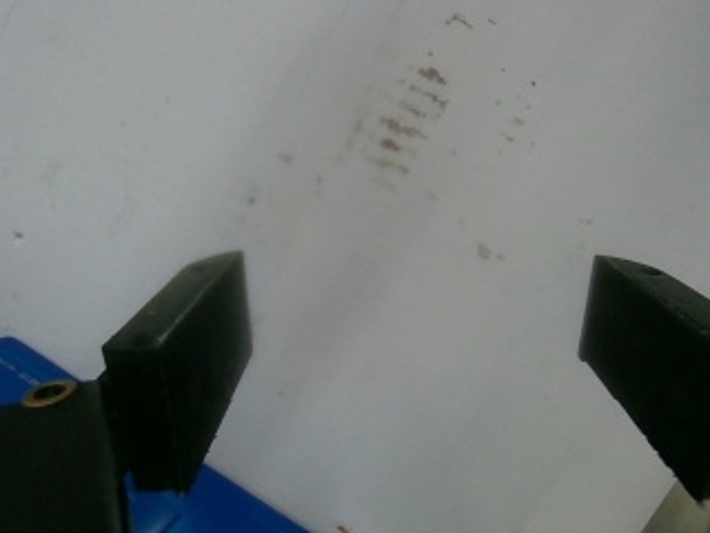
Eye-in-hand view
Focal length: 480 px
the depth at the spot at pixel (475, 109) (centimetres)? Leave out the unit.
26.7
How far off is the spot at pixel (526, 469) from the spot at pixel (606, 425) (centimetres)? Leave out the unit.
5.2
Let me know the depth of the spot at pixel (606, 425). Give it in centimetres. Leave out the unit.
27.0
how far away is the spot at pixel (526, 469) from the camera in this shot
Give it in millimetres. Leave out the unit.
275
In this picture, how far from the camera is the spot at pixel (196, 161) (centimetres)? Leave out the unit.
28.5
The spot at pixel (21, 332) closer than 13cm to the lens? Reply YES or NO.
NO
